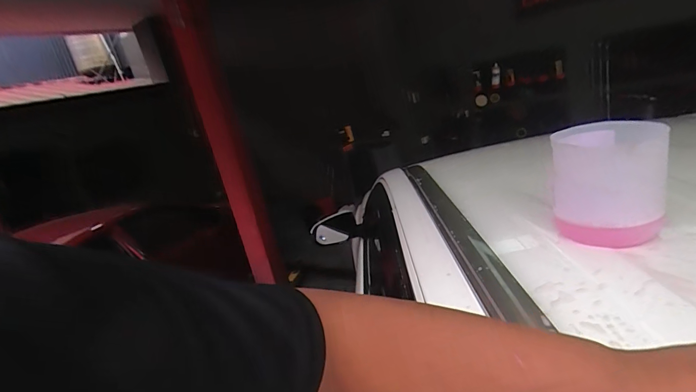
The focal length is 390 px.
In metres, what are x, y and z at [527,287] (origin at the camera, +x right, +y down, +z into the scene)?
(0.252, 0.128, 0.540)

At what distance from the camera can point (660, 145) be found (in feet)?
1.780

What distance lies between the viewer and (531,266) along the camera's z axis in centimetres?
57.9

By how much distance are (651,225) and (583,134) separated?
0.563 ft

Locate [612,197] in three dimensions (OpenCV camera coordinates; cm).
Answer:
(40.8, 0.2, 59.5)

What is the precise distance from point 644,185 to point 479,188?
0.368 m

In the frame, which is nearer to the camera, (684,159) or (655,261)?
(655,261)

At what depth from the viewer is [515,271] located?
1.869ft

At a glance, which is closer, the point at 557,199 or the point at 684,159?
the point at 557,199

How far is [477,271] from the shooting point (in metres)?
0.576

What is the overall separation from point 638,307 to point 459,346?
29.7 cm

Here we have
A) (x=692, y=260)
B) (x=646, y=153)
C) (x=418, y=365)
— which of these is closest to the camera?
(x=418, y=365)

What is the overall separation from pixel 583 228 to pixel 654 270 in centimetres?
11.0

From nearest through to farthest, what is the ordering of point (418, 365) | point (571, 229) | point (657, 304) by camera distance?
point (418, 365) → point (657, 304) → point (571, 229)

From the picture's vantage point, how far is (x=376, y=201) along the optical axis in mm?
1773

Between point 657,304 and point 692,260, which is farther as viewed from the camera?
point 692,260

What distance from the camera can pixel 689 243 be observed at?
534 millimetres

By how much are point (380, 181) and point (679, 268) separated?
3.419 ft

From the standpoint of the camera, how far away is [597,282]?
0.508 meters

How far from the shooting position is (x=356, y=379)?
11.89 inches

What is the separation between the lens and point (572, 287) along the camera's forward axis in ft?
1.696

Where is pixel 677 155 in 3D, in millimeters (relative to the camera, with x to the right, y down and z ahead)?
(730, -89, 856)
